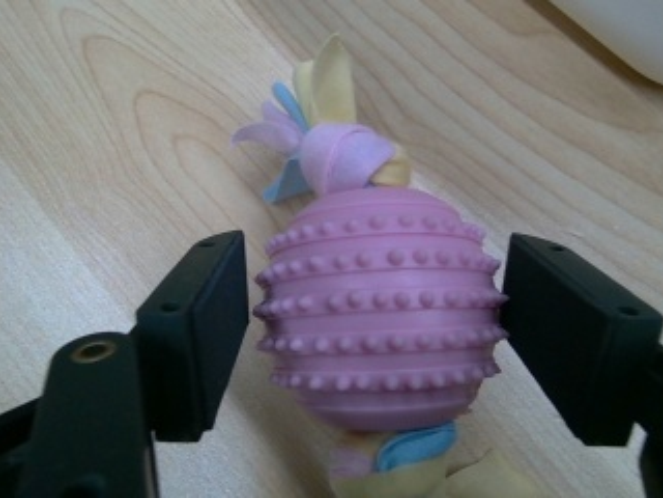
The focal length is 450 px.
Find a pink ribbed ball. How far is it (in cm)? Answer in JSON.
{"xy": [382, 303], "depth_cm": 7.4}
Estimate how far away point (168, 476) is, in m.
0.120
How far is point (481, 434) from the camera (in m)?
0.127
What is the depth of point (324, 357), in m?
0.077
